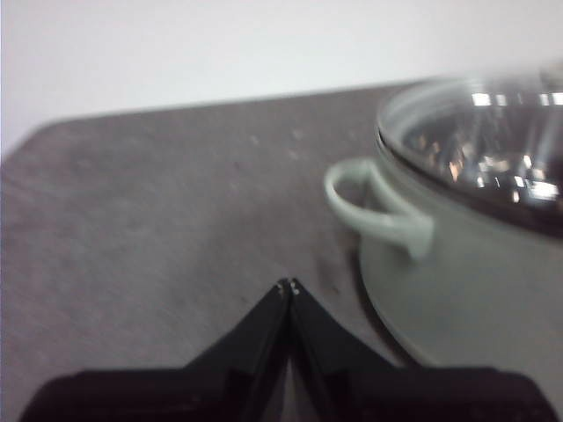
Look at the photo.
i need the depth for pixel <152, 294>
Measure in cm. Roughly is fine. Answer: 33
How far from the camera would you say pixel <6, 334> is (cm)? Roughly is fine. Answer: 31
Of the two, pixel <149, 103> and pixel <111, 315>, which one is farther back? Answer: pixel <149, 103>
Estimate the distance that separates pixel <111, 315> and pixel <152, 294>. Measure in cm. Roughly is fine. Answer: 3
Find the distance between pixel <190, 179> and the camera. Measure in cm. Roughly is fine. Answer: 50
Estimate, in the real 3D scene, the distance from pixel <338, 312> to pixel <190, 179>. Measure in cm. Roughly is fine. Answer: 28
